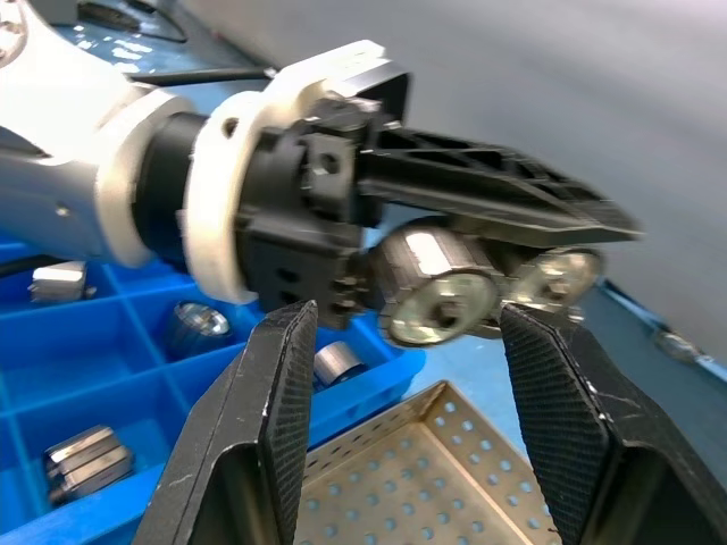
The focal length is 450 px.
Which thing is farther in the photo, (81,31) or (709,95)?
(81,31)

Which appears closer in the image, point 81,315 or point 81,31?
point 81,315

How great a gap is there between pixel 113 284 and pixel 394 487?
7.41 inches

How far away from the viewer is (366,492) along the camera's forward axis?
0.775 feet

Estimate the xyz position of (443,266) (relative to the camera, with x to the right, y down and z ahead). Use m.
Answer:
(0.021, -0.002, 0.108)

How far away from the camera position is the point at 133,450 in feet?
0.644

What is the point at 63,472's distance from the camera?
161 millimetres

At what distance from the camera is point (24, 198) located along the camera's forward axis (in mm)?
130

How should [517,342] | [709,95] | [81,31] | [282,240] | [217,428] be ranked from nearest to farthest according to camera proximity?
[217,428]
[517,342]
[282,240]
[709,95]
[81,31]

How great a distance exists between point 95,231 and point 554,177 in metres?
0.131

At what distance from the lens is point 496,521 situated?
9.74 inches

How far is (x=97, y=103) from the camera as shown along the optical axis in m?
0.126

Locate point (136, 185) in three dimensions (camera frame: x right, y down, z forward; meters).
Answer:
(-0.065, -0.026, 0.130)

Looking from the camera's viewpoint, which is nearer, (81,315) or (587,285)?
(587,285)

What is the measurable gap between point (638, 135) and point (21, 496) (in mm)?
578

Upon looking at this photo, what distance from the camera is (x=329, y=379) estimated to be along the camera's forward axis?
0.249m

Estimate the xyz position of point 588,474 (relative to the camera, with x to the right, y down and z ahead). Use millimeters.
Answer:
(34, 29, 64)

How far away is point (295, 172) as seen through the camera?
0.117 meters

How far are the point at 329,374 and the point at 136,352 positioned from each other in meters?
0.100

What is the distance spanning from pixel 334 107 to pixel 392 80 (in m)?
0.037

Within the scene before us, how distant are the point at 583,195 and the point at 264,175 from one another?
3.27 inches

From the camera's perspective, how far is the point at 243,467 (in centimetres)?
6.1

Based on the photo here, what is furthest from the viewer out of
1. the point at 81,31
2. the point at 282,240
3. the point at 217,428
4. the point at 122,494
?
the point at 81,31
